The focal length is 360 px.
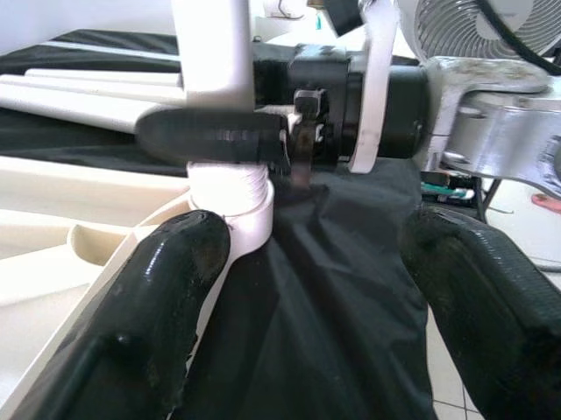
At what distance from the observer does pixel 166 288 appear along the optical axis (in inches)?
2.60

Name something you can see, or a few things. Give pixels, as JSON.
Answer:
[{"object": "black cloth", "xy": [333, 332]}, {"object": "corner socket", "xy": [230, 214]}]

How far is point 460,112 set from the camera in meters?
0.147

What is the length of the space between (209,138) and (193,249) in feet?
0.262

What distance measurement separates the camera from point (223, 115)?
147mm

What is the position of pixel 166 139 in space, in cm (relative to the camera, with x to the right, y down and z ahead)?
(-5.0, -3.0, 15.2)

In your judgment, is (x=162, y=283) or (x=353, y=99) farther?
(x=353, y=99)

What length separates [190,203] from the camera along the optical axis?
0.194 m

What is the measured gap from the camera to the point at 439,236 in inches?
3.12

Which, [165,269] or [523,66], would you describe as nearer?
[165,269]

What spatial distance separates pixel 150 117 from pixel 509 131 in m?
0.151

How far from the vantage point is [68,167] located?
24.4 centimetres

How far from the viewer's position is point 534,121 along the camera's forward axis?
0.456 ft

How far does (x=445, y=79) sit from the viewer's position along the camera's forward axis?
143 millimetres

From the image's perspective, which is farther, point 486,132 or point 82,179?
point 82,179

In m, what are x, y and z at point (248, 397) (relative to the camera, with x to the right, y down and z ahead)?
(-0.017, 0.095, 0.176)

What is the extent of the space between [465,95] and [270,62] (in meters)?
0.085

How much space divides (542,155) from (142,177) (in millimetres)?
223
